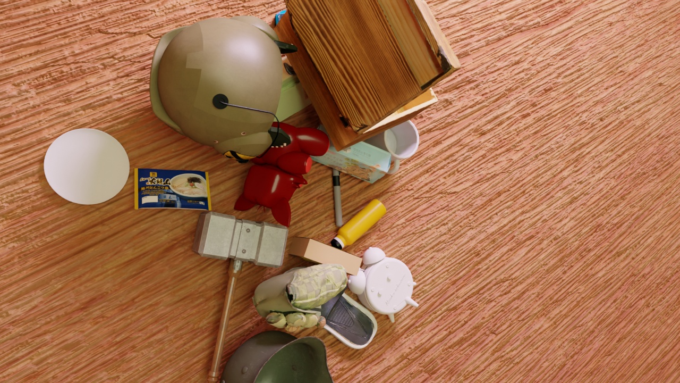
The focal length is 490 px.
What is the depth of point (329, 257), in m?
1.002
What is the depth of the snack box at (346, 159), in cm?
104.5
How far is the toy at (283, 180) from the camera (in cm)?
95.4
